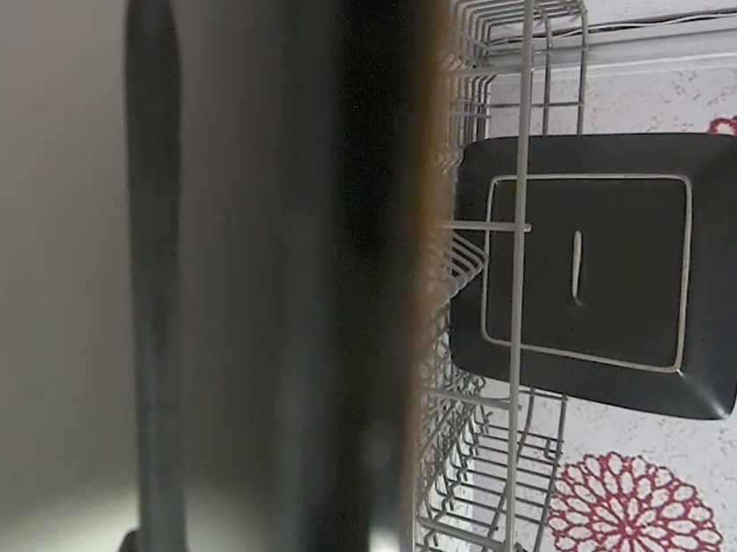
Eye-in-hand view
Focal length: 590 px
Give me the depth of the spot at <728, 152>. Report lengths in centimeters. Round it. Return JSON.
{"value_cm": 51}
Measure the spot at <728, 152> to the spot at <714, 551>, straight line. Report lengths in centimeters. Round it. Return JSON.
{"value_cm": 49}
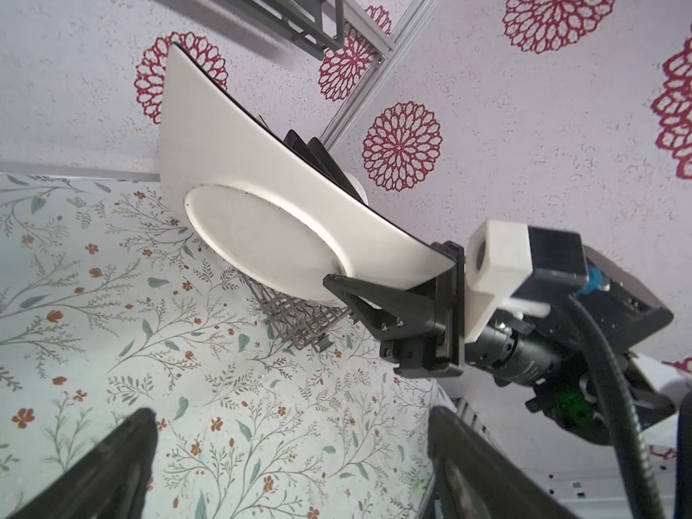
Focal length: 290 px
Give me the depth of the spot at <566, 352>. Report lengths in centimeters. Round it. Return JSON.
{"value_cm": 28}
Measure the spot at <590, 296> to the spot at <614, 52>, straight line. Report lengths in centimeters. Round it. Return JSON.
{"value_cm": 61}
